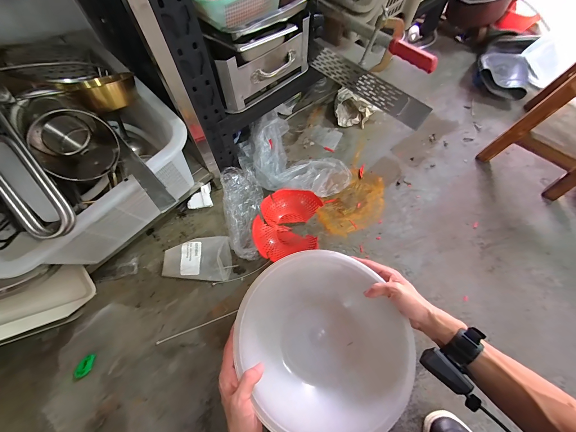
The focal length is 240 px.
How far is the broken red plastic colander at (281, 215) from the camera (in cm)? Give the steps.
Edge pixels: (278, 190), (278, 260)
Physical size ~ 19.2 cm
Size in the image = 260 - 190 = 70 px
Distance from the camera = focal length * physical size / size in the image = 240 * 19.2 / 70 = 65.8 cm
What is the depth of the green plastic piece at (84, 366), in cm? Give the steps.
Edge pixels: (95, 354), (74, 378)
Physical size ~ 7.2 cm
Size in the image = sqrt((95 - 74)**2 + (378 - 354)**2) = 32 px
Distance from the camera = focal length * physical size / size in the image = 240 * 7.2 / 32 = 54.0 cm
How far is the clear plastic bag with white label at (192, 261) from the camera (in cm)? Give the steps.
Edge pixels: (163, 259), (232, 259)
Physical size ~ 18.0 cm
Size in the image = 232 - 163 = 69 px
Distance from the camera = focal length * physical size / size in the image = 240 * 18.0 / 69 = 62.6 cm
